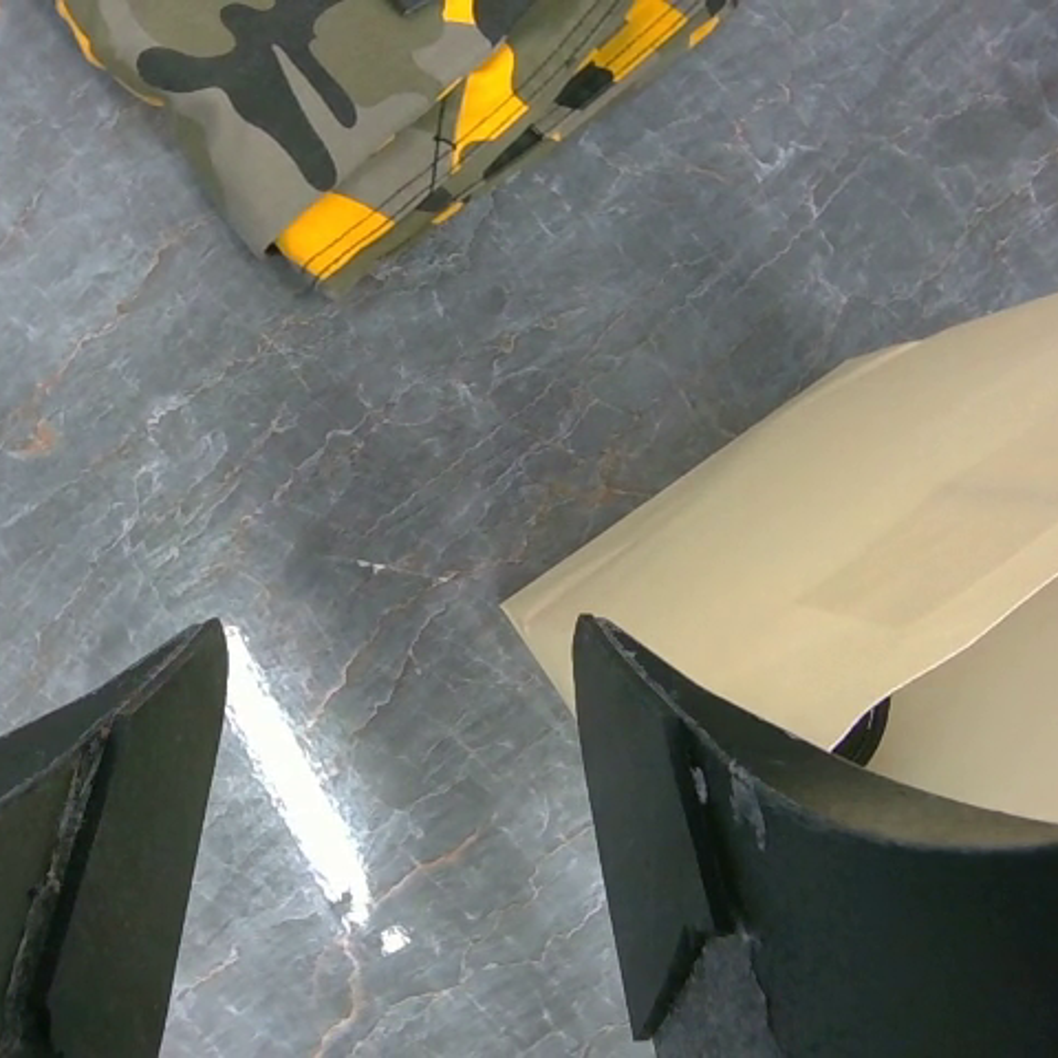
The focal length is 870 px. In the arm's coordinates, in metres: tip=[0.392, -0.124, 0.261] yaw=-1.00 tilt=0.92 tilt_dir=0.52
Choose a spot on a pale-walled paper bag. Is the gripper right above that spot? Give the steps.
Pale-walled paper bag: at (891, 538)
Spot straight below the gripper: (365, 592)
Offset right in the picture ≈ 0.110 m
Offset up in the picture ≈ 0.018 m
Picture right, in the arm's axes = (cos(yaw), sin(yaw)) = (cos(-1.00), sin(-1.00)) = (0.540, -0.841)
Picture up, in the arm's axes = (-sin(yaw), cos(yaw)) = (0.841, 0.540)
Move = offset right × picture right + offset up × picture up = 0.110 × (0.540, -0.841) + 0.018 × (0.841, 0.540) = (0.075, -0.083) m
New position = tip + move = (0.392, -0.124) + (0.075, -0.083) = (0.467, -0.207) m
Distance to move = √(0.075² + (-0.083)²) = 0.112 m
Lined up (within 0.02 m)? 0.112 ≥ 0.02, so no
